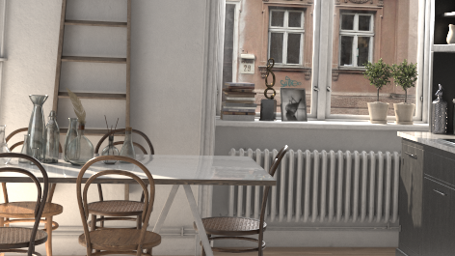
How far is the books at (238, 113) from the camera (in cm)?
661.0
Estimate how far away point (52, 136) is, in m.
4.953
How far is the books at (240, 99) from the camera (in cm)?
663.5
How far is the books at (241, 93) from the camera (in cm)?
663.1
